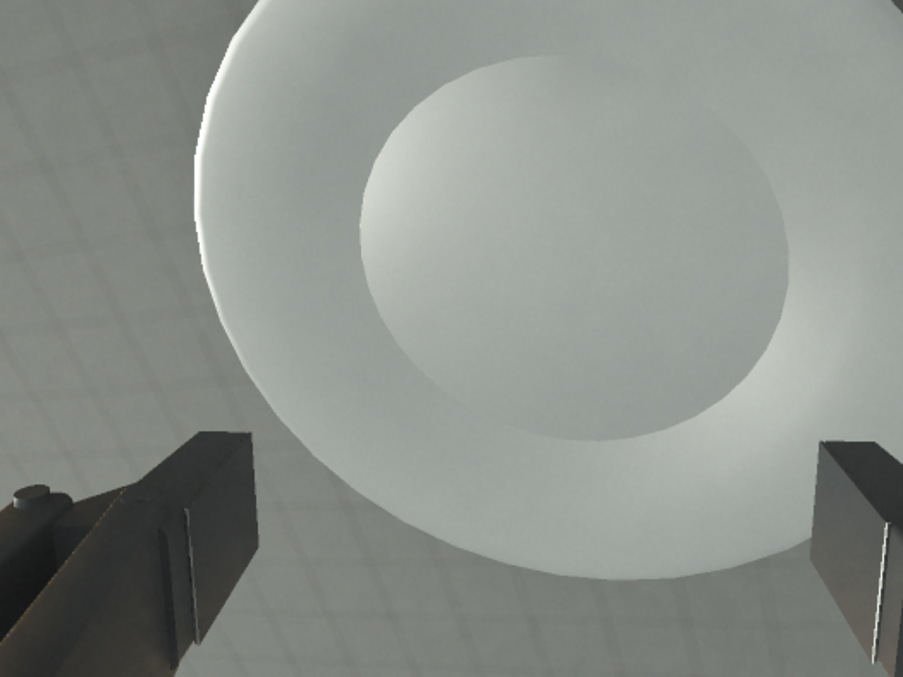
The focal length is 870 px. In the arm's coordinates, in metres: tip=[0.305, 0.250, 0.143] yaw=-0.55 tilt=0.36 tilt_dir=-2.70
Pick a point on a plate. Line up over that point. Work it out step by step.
Plate: at (592, 217)
Spot straight below the gripper: (623, 185)
Gap right in the image ≈ -0.009 m
Gap up in the image ≈ -0.012 m
Image right, in the arm's axes = (cos(yaw), sin(yaw)) = (cos(-0.55), sin(-0.55)) = (0.853, -0.523)
Image up, in the arm's axes = (-sin(yaw), cos(yaw)) = (0.523, 0.853)
Move = gap right × image right + gap up × image up = -0.009 × (0.853, -0.523) + (-0.012) × (0.523, 0.853) = (-0.014, -0.006) m
New position = tip + move = (0.305, 0.250) + (-0.014, -0.006) = (0.291, 0.244) m
Length of the move = √((-0.014)² + (-0.006)²) = 0.015 m
Lined up before moving (within 0.02 m)? 0.015 < 0.02, so yes
